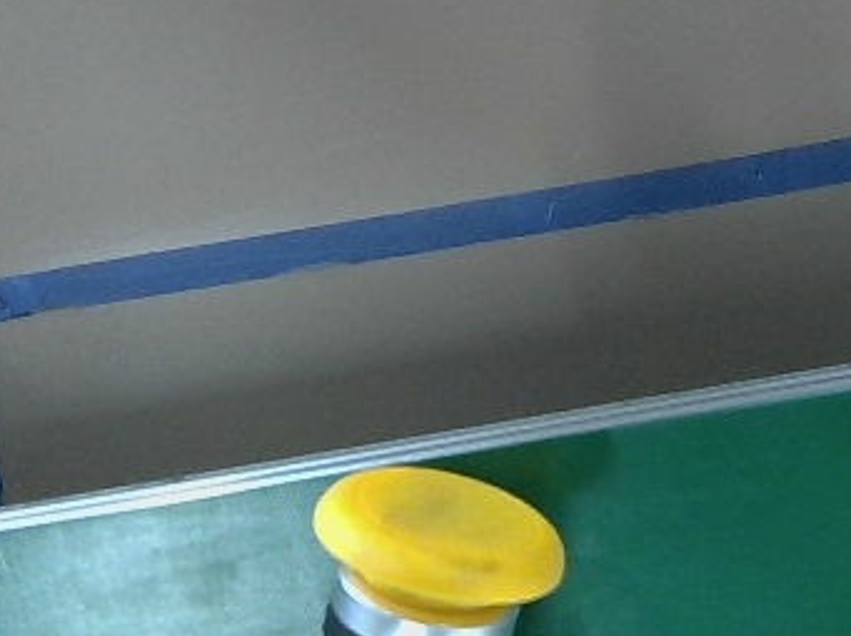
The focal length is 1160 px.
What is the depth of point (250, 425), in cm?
27.5
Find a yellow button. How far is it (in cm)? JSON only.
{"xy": [442, 547], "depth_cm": 19.7}
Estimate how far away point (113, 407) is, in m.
0.28
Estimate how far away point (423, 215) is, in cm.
27.2
